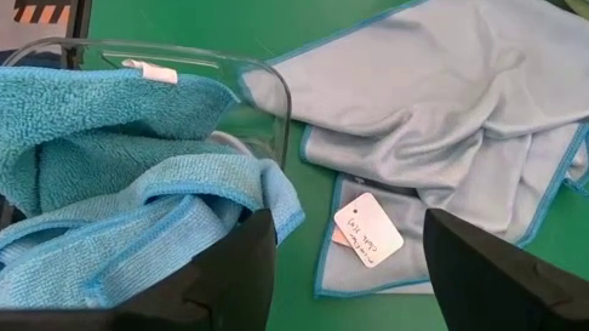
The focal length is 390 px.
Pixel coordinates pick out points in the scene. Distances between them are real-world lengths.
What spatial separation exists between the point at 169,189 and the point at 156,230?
0.023 m

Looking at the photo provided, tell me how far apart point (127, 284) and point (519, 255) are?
186mm

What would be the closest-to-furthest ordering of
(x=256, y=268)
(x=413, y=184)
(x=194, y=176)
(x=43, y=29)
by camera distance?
(x=256, y=268) < (x=194, y=176) < (x=413, y=184) < (x=43, y=29)

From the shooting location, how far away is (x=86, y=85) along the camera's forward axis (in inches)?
8.09

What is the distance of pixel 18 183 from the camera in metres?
0.227

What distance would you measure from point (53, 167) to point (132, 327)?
23.3 cm

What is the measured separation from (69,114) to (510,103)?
0.304m

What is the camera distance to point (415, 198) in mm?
299

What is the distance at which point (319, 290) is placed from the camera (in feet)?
0.958

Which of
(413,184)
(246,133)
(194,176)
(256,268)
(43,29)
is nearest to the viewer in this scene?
(256,268)

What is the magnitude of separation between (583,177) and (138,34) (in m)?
0.405

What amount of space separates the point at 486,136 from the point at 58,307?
0.303m

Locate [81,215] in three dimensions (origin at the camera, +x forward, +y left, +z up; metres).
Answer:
(0.224, 0.119, -0.028)

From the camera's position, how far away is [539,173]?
0.991 feet

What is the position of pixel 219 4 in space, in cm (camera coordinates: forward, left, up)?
(37.2, 6.9, 15.1)

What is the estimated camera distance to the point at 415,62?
1.113 ft

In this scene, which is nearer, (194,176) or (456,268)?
(456,268)

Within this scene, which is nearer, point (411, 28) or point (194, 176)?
point (194, 176)

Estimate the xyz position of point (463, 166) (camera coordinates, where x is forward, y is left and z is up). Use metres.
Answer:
(0.283, -0.124, -0.001)

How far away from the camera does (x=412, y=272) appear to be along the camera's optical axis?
0.968 ft

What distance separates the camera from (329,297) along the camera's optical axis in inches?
11.57

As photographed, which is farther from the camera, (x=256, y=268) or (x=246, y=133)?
(x=246, y=133)

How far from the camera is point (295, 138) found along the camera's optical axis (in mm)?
330
